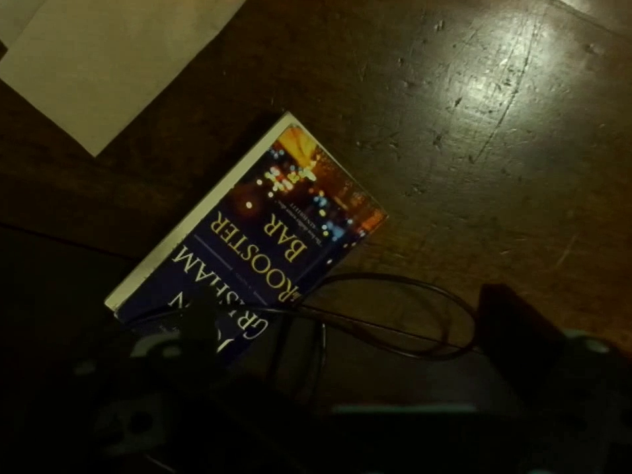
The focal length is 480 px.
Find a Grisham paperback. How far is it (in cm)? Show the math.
Position in the image: (281, 218)
Opposite edges: (195, 206), (291, 305)
Span in pixels = √((291 - 195)² + (305 - 206)²) = 138 px
Physical span ≈ 9.9 cm
Depth = focal length · physical span / span in pixels = 480 · 9.9 / 138 = 34.4 cm
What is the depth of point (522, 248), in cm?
39.0
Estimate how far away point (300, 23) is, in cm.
33.5
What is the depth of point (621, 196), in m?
0.382
